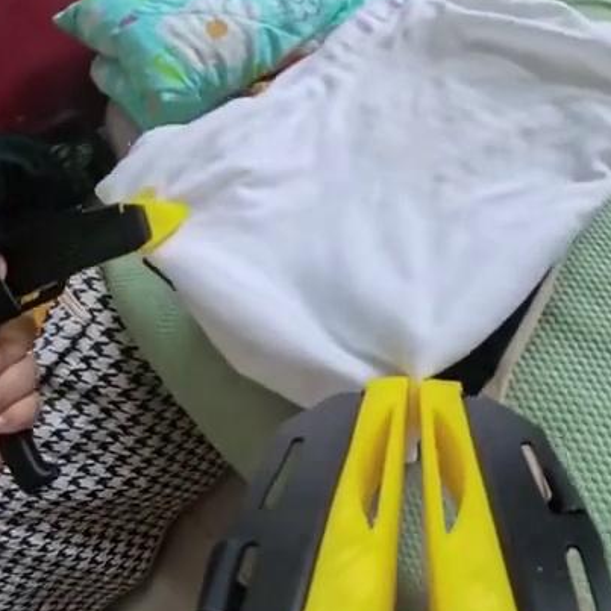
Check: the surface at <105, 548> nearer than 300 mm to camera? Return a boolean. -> False
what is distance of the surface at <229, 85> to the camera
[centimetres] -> 47.2 cm
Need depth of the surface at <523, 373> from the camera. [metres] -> 0.231 m
